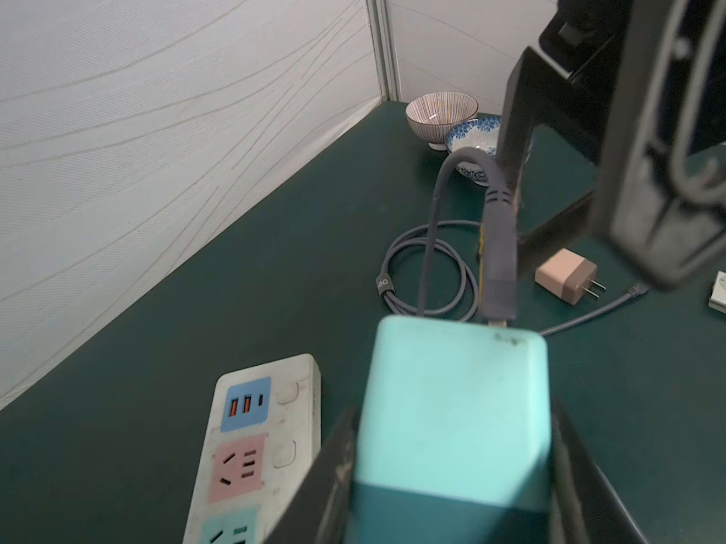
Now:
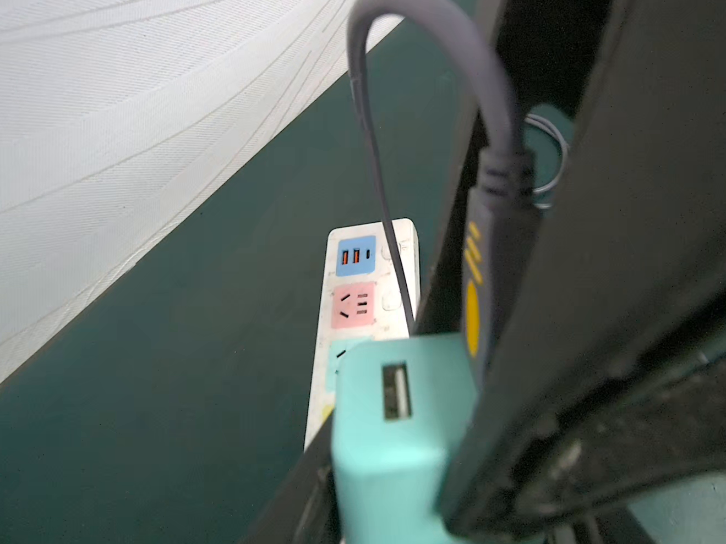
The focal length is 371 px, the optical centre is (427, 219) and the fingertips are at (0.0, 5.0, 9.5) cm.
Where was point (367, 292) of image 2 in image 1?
[256, 448]
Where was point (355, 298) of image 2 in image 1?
[241, 458]
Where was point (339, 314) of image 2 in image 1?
[220, 481]
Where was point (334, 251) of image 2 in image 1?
[221, 402]
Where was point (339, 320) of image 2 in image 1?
[218, 490]
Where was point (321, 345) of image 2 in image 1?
[191, 529]
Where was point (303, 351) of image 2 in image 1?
[171, 539]
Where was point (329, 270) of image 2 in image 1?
[213, 426]
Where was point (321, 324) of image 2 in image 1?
[195, 498]
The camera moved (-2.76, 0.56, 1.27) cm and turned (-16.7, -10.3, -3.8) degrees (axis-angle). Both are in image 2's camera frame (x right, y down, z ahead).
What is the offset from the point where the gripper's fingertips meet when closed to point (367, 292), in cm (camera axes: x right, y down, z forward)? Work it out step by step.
Same point in image 1: (256, 448)
Lens distortion: small
With the camera's turn undone = (256, 448) rotated by (16.7, 10.3, 3.8) degrees = (337, 302)
Shift in x = 337 - 367 = -30 px
Pixels from centre = 337 - 427 = -90 px
Depth = (focal length × move right - pixels from centre × move ahead) / shift = (371 × (-2.76) - (-90) × 1.27) / (-30) = (-1023.96 - (-114.3)) / (-30) = -909.66 / (-30) = 30.3 cm
Right of the camera ≈ -4.9 cm
Down from the camera ≈ 5.6 cm
From the fingertips = (right, down, depth) - fingertips = (-4.9, 5.6, 30.3) - (0.0, 5.0, 9.5) = (-4.9, 0.6, 20.8) cm
Between the fingers? no
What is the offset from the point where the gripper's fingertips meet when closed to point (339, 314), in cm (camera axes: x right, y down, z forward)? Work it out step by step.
Same point in image 1: (220, 481)
Lens distortion: small
With the camera's turn undone = (220, 481) rotated by (16.7, 10.3, 3.8) degrees = (310, 322)
Shift in x = 310 - 339 = -29 px
Pixels from centre = 310 - 427 = -117 px
Depth = (focal length × move right - pixels from centre × move ahead) / shift = (371 × (-2.76) - (-117) × 1.27) / (-29) = (-1023.96 - (-148.59)) / (-29) = -875.37 / (-29) = 30.2 cm
Right of the camera ≈ -7.1 cm
Down from the camera ≈ 7.2 cm
From the fingertips = (right, down, depth) - fingertips = (-7.1, 7.2, 30.2) - (0.0, 5.0, 9.5) = (-7.1, 2.2, 20.7) cm
Between the fingers? no
